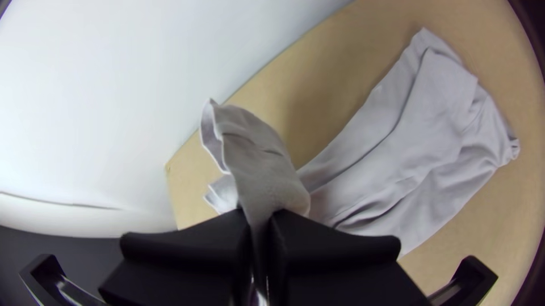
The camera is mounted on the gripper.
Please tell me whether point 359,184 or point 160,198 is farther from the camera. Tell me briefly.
Point 160,198 lies farther out.
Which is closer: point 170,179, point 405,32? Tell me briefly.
Point 405,32 is in front.
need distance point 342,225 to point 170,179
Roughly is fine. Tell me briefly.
Approximately 46 cm.
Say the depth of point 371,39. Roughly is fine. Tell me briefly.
I'd say 25 cm.
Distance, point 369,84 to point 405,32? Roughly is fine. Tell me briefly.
Just about 14 cm.
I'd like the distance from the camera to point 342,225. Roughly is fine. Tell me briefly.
Roughly 24 cm.
